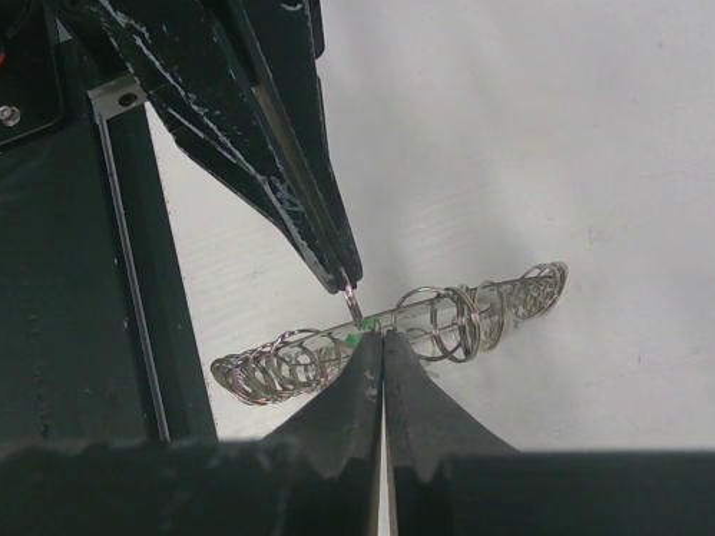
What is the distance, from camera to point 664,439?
0.856 ft

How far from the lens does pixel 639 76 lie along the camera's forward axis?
1.000 ft

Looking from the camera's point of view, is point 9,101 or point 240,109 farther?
point 9,101

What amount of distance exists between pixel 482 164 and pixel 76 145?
258 millimetres

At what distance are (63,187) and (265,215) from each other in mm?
245

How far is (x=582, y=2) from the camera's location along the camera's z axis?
1.057ft

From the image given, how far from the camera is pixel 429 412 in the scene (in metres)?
0.091

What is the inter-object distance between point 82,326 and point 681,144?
0.355m

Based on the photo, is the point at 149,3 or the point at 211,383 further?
the point at 211,383

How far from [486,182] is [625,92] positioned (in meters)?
0.093

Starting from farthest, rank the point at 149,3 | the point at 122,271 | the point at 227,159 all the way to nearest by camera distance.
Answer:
1. the point at 122,271
2. the point at 227,159
3. the point at 149,3

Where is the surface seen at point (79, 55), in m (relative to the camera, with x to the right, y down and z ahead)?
(-0.186, -0.143, 0.387)

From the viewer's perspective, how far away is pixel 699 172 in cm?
28.6

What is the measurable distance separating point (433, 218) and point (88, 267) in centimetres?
21.1

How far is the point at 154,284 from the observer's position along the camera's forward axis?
1.118 feet

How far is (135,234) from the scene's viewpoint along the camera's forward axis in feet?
1.155

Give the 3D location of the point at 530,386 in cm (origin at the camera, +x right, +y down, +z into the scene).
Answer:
(8.9, 6.1, 28.0)

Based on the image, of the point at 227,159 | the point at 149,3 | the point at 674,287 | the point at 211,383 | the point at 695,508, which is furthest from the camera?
the point at 211,383

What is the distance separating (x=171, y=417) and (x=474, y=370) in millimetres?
172

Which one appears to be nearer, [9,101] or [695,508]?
[695,508]

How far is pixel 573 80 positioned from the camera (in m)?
0.312

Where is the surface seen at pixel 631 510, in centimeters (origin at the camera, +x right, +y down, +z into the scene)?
(1.5, 1.4, 3.0)

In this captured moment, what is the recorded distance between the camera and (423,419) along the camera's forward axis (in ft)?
0.287
